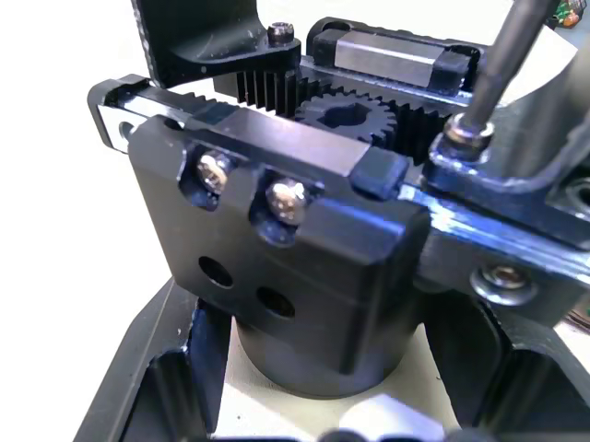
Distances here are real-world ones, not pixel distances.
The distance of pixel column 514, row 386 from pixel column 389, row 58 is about 6 centimeters.
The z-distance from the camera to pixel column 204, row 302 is 7 centimeters.
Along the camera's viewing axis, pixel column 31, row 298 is 11 centimeters out.
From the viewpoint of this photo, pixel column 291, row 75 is 7 centimeters away.
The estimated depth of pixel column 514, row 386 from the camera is 6 centimeters.
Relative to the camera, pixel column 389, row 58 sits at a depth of 7 centimeters.
